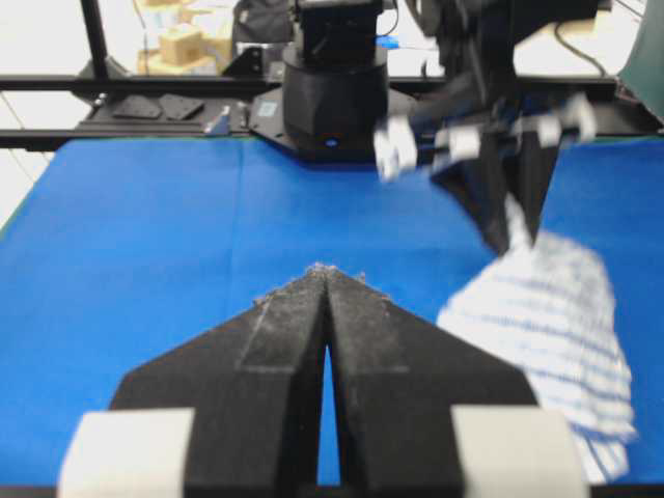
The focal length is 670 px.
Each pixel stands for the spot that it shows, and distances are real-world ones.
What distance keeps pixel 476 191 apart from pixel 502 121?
0.045 meters

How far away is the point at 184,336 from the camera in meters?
0.512

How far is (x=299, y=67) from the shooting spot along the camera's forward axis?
0.708m

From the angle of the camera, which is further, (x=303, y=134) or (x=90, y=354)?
(x=303, y=134)

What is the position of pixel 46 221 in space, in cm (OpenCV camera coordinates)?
(-26.2, -3.6, 62.6)

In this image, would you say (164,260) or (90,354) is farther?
(164,260)

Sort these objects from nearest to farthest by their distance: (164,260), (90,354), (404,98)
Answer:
(90,354), (164,260), (404,98)

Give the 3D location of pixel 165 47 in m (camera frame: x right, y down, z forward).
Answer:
(-0.596, -0.778, 2.466)

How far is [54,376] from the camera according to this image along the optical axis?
1.553ft

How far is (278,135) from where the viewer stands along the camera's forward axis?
0.746m

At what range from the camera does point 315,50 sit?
70.5cm

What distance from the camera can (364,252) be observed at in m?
0.607

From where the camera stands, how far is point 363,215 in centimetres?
65.6

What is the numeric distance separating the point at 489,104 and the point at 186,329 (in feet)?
0.912

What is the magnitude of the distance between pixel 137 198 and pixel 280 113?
21.3cm

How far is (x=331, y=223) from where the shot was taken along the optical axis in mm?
643

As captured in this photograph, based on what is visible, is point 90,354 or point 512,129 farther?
point 90,354

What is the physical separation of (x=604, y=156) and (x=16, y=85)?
0.736 m

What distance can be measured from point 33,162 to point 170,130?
166 mm

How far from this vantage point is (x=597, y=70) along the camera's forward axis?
3.484ft

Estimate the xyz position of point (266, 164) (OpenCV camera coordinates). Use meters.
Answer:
(-0.067, -0.103, 0.730)

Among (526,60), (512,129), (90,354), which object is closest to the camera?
(512,129)

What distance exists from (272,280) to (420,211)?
178 millimetres
